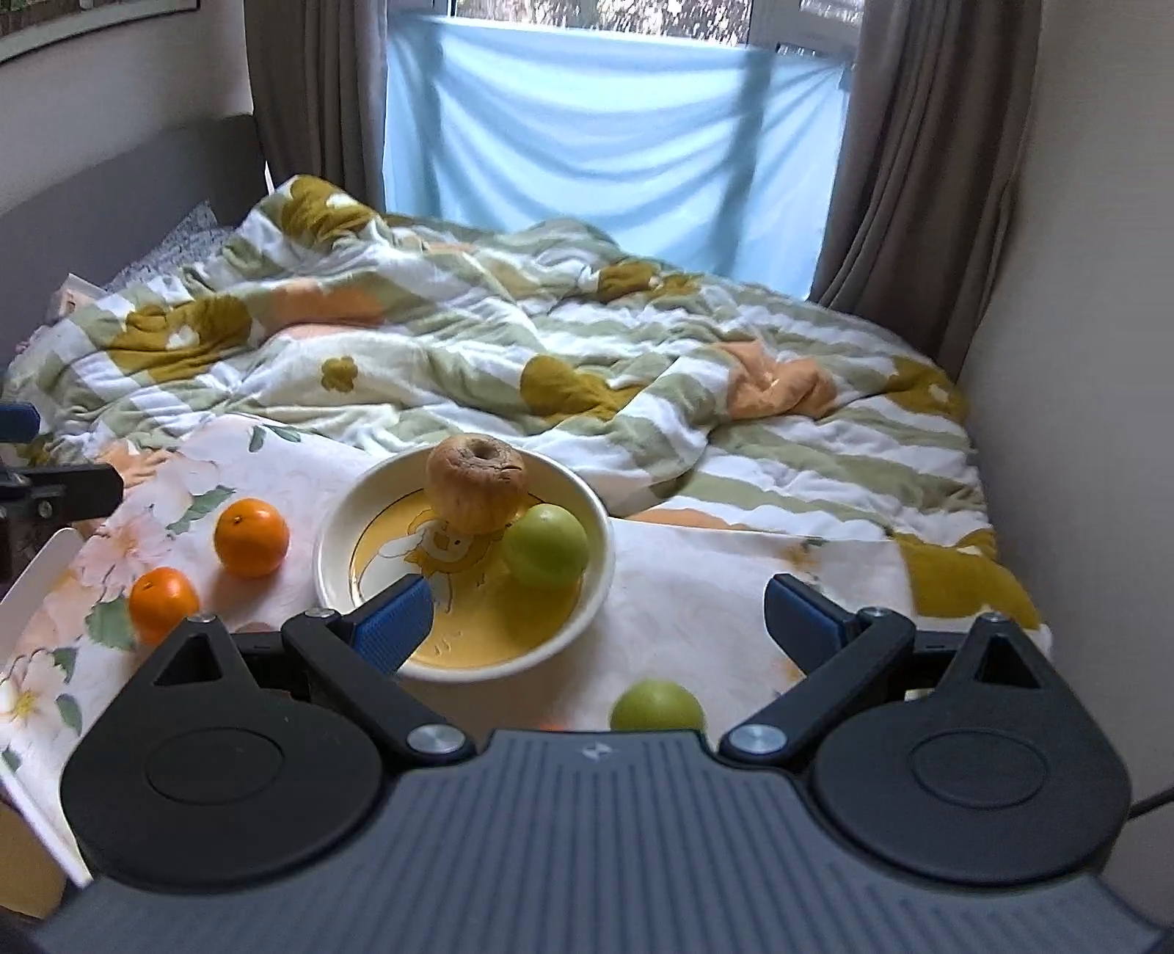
<question>For an observer opposite the camera and looking at it, does the orange fruit near 250,538 appear to the left of the large green apple near 544,544?
A: yes
B: no</question>
<answer>B</answer>
<question>To make the large green apple near 544,544 bump the orange fruit near 250,538 by a sideways shove, should the shove go leftward or rightward, as the camera sees it?
A: rightward
B: leftward</question>
<answer>B</answer>
